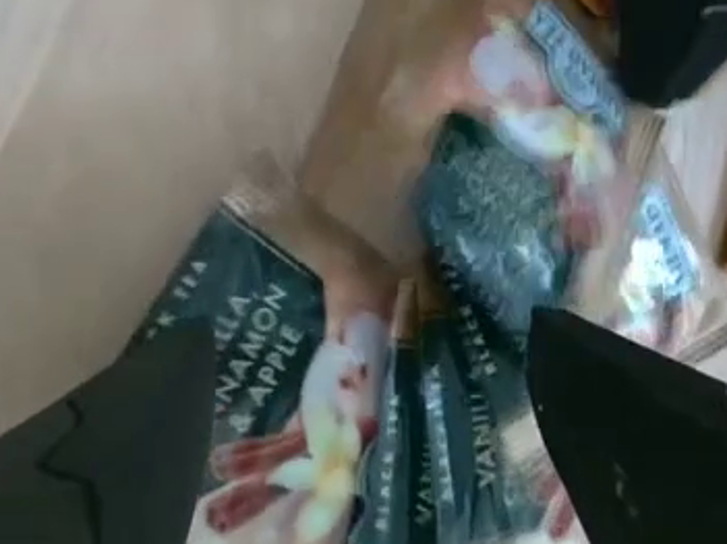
How far away is the beige sachets seen at (464, 329) from the hand's fingertips in cm? Leave out the unit.
=> 2.9
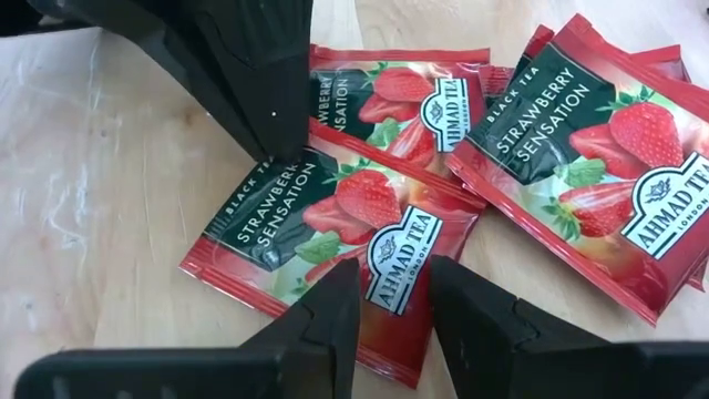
How far away is the red sachets seen at (331, 222) from the hand's fingertips in cm? Leave out the unit.
=> 2.6
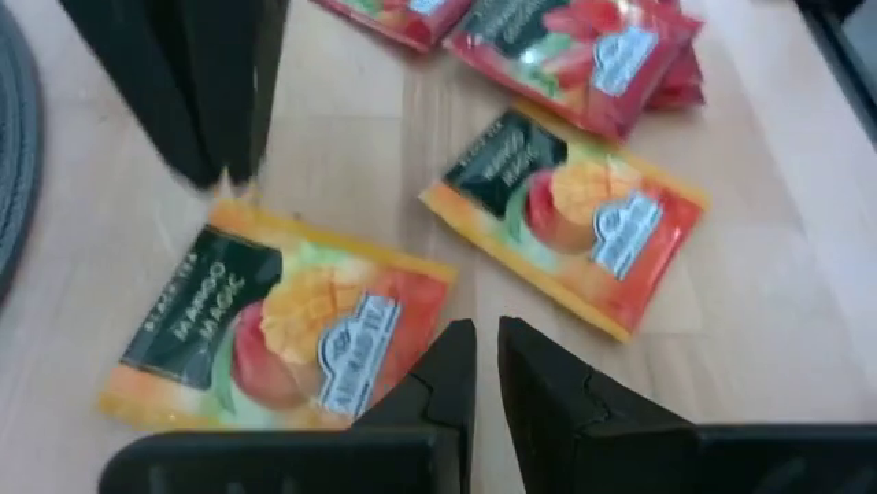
How far away is the orange sachet seen at (276, 330) from the hand's fingertips in cm? Leave out the unit.
=> 5.8
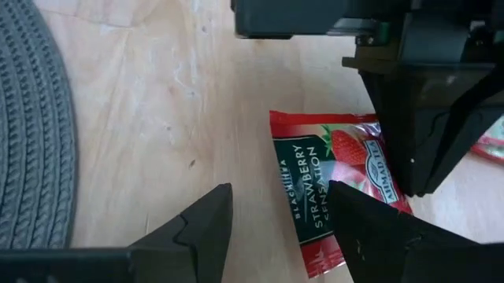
How far away is the red strawberry tea sachet seen at (316, 181) from the hand's fingertips in cm? Leave out the unit.
=> 1.7
